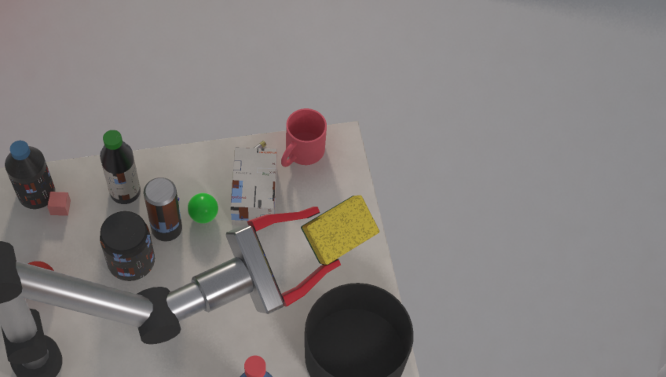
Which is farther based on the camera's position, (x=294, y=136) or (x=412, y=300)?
(x=412, y=300)

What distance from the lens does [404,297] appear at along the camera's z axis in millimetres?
2725

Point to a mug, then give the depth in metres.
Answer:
(305,137), 1.928 metres

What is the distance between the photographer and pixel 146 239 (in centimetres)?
170.9

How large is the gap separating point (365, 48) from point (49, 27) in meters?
0.926

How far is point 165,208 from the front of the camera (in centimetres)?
171.2

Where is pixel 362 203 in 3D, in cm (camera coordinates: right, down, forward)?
(4.6, 2.3, 165.4)

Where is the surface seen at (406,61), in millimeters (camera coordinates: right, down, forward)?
(215, -371, 3102)

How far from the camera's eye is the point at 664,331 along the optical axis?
2.712 meters

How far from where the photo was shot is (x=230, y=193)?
186.7cm

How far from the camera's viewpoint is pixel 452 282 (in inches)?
108.38

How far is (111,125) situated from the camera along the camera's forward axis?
9.654 ft

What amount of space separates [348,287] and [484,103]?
1467 mm

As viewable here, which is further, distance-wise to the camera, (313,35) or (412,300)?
(313,35)

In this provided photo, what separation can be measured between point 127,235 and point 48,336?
20.3 centimetres

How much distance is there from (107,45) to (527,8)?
1.263 m

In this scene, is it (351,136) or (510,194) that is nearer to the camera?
(351,136)

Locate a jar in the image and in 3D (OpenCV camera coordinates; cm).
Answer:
(127,246), at (-32.6, 9.2, 168.3)

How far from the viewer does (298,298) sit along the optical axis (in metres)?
1.612
